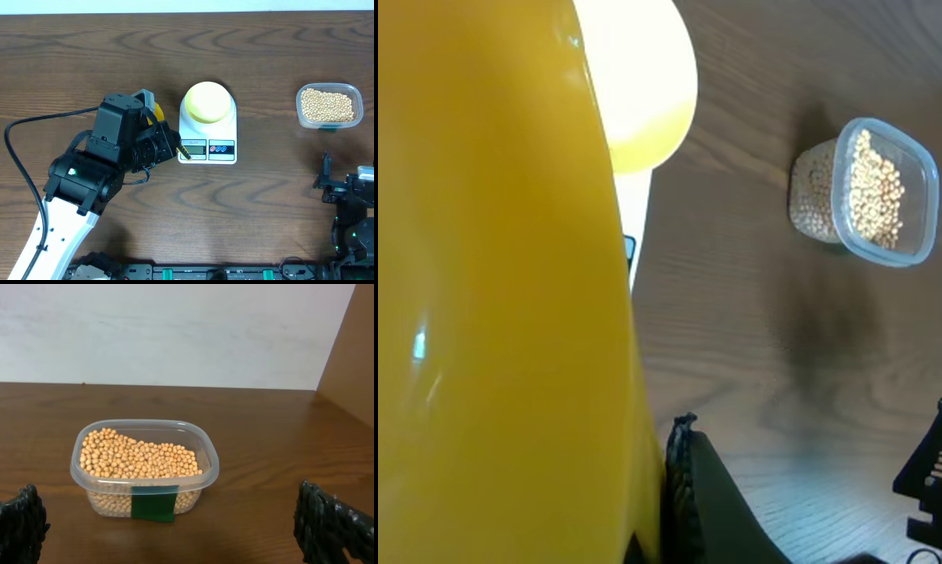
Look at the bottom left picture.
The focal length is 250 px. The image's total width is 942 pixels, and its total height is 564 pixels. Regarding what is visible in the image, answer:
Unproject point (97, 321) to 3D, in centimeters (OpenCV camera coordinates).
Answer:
(-18.8, -21.5, 50.9)

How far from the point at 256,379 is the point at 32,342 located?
536 millimetres

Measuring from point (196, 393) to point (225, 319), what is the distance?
18.0 cm

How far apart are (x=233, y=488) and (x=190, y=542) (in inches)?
4.22

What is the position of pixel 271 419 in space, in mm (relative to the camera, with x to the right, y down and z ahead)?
(177, -9, 549)

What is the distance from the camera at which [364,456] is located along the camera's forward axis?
475mm

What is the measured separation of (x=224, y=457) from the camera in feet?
1.35

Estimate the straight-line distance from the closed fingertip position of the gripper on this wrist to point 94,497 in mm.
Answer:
182

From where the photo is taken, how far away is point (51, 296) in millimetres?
466

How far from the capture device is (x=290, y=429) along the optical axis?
524 mm

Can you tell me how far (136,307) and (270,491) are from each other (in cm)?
43.2

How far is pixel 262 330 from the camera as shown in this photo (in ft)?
2.02

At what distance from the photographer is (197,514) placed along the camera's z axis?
0.998 ft

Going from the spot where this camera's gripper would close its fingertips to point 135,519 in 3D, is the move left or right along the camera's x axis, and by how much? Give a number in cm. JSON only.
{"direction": "left", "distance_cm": 4.9}

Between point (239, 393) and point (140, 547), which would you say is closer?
point (140, 547)

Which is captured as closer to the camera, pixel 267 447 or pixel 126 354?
pixel 267 447

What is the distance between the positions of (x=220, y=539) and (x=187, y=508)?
4.8cm

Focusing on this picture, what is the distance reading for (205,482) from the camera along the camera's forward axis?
0.26 metres

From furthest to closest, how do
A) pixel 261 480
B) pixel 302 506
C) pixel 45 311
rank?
pixel 45 311
pixel 261 480
pixel 302 506

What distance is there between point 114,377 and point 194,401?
19.6 centimetres

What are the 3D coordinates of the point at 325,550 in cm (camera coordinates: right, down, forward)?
(4.0, 3.7, 7.7)

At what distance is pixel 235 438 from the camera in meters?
0.47

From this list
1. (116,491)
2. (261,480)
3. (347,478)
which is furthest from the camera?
(347,478)

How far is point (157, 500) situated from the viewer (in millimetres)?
258

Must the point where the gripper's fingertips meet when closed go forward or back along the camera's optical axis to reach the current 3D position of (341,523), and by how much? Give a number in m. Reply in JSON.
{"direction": "back", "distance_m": 0.023}

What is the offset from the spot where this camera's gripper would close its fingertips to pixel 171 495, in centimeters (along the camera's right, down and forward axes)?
(-0.7, 3.9, 16.3)
